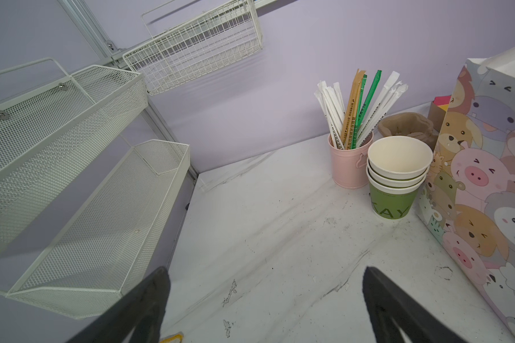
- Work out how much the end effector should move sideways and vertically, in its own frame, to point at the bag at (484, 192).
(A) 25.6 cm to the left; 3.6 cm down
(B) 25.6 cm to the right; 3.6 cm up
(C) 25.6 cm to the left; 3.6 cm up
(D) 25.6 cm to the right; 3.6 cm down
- D
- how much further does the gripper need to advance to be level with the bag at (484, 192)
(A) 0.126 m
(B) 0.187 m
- A
